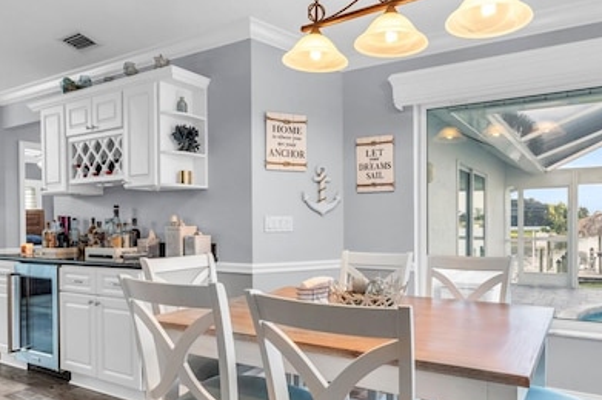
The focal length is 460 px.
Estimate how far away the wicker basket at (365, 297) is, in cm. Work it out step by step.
Endpoints: (330, 292), (401, 296)
Real size ≈ 25.5 cm
Size in pixels = √((401 - 330)² + (296 - 292)²) = 71 px
Depth = focal length × real size / size in pixels = 460 × 25.5 / 71 = 165.2 cm
